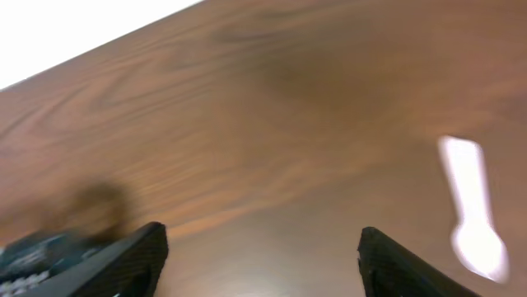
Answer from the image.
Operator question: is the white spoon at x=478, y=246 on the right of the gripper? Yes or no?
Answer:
Yes
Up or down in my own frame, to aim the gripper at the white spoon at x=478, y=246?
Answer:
down
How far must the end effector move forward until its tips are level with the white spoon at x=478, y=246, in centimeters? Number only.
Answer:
16.3
